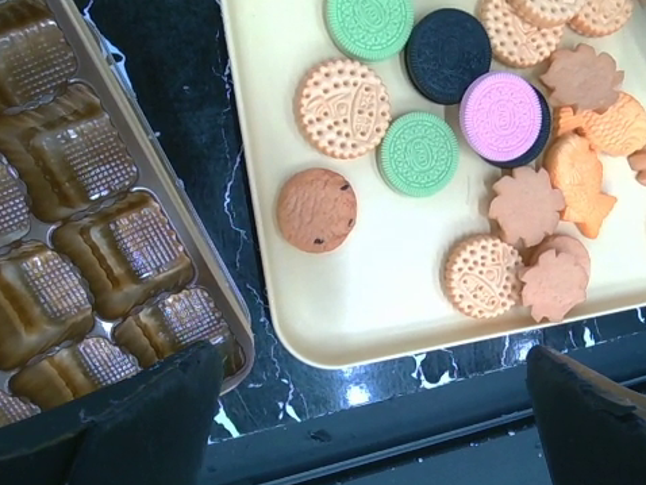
> Suppose a camera move to centre the brown moulded insert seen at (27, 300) is too small. Which side of centre will the brown moulded insert still be on, left or right?
left
> After a pan to centre the brown moulded insert that goes twice as far as needed, on which side of centre does the brown moulded insert end up, left or right?
right
